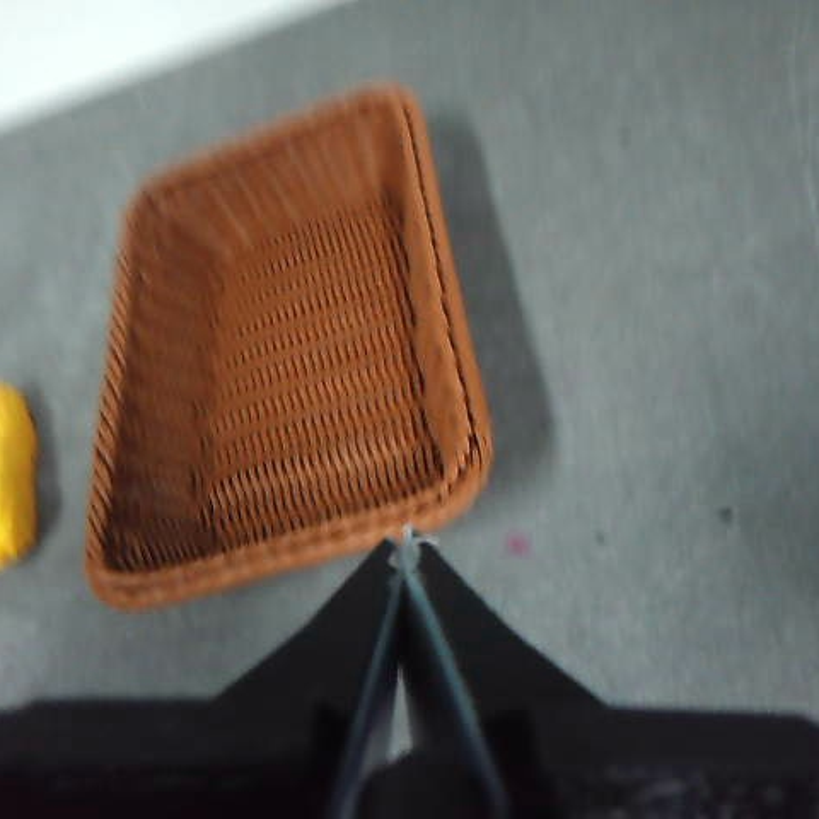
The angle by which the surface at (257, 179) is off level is 79°.
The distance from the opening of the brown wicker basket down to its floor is 58mm.
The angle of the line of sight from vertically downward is 36°.
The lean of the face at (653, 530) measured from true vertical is 90°.
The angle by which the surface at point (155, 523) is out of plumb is 22°.
